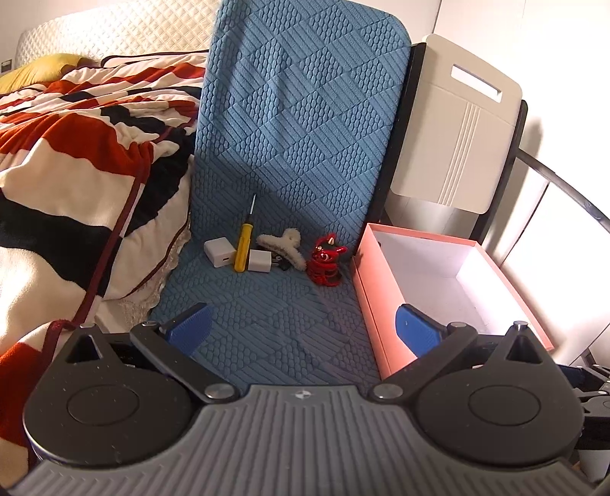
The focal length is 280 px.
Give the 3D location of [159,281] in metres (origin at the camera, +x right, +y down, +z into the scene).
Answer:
(-0.221, 0.060, 0.398)

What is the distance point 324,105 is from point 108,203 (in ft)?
1.168

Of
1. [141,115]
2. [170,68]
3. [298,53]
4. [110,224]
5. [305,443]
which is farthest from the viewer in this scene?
[170,68]

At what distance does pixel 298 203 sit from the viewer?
52.2cm

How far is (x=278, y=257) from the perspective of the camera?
549 mm

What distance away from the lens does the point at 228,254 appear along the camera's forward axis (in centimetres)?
51.4

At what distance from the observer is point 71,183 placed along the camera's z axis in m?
0.261

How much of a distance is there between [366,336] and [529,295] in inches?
17.83

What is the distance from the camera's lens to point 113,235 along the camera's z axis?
0.896ft

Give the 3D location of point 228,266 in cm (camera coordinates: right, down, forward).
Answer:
(-13.8, 4.4, 52.2)

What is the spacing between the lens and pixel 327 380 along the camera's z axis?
377mm

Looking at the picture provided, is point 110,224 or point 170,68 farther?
point 170,68

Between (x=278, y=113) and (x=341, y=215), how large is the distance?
0.218 m

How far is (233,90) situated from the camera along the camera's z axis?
42.1 centimetres

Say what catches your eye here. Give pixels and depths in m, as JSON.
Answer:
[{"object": "blue chair seat", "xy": [267, 305], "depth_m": 0.472}]

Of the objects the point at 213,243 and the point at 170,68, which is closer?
the point at 213,243

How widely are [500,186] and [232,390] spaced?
66.8 cm

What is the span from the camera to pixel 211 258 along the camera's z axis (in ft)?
1.667
